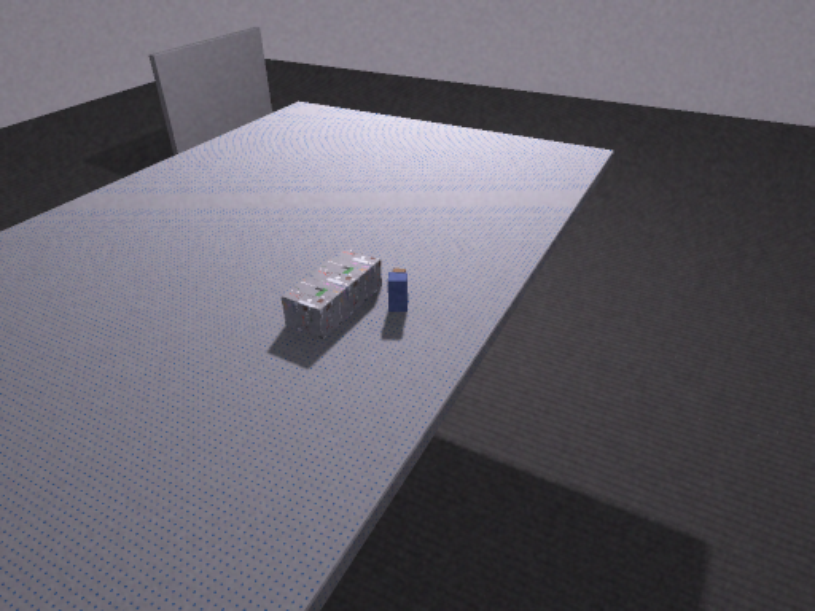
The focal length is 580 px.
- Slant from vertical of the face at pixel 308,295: 89 deg
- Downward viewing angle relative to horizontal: 35 deg
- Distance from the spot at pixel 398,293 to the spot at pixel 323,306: 11.9 centimetres
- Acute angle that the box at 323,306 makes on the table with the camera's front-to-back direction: 31 deg
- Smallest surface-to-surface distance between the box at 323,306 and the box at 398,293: 3.6 centimetres
